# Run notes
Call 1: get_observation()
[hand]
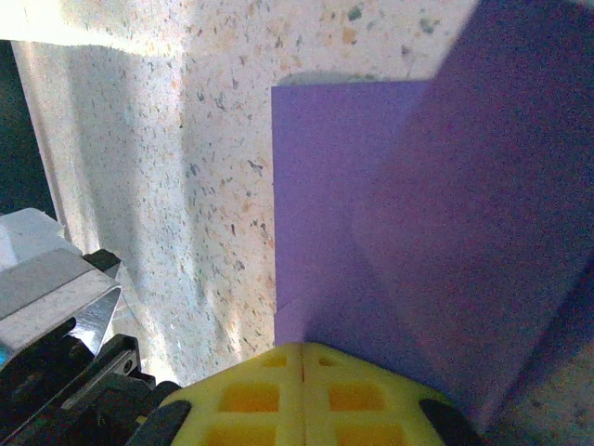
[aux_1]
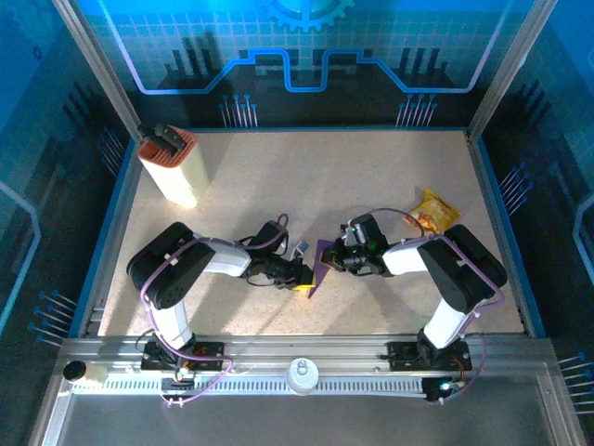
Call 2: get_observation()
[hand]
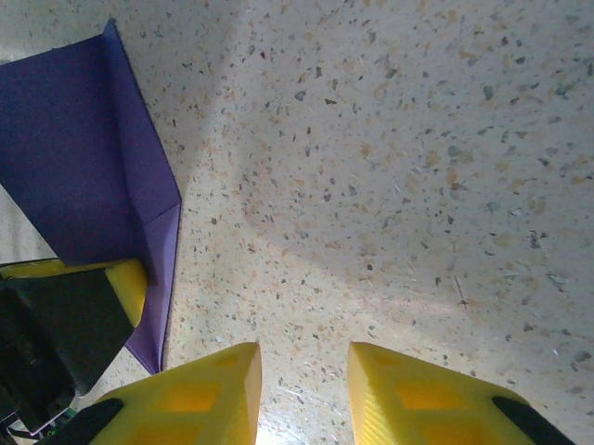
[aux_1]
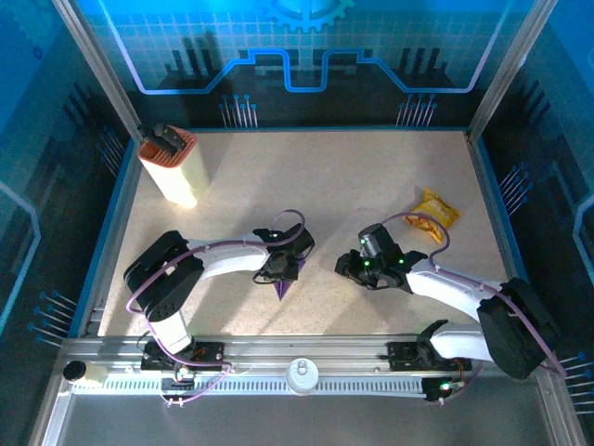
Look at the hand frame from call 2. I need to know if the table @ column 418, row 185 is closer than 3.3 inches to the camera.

nope

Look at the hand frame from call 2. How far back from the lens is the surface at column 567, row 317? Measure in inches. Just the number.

3.5

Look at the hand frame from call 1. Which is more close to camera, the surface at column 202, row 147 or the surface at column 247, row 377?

surface at column 247, row 377

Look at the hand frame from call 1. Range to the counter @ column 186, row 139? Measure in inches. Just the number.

5.0

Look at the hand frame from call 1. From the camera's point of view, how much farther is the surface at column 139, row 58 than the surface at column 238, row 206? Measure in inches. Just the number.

1.4

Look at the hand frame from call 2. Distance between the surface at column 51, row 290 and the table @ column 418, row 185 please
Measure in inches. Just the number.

6.0

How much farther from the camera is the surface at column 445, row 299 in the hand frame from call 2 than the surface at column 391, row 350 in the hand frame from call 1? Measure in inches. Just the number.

1.3

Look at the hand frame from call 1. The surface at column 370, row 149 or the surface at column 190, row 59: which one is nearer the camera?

surface at column 370, row 149

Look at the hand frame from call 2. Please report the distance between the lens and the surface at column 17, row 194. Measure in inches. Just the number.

6.9

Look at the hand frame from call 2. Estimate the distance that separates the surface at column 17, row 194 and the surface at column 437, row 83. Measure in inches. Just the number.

7.5

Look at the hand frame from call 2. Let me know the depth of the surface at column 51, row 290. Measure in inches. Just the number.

6.0

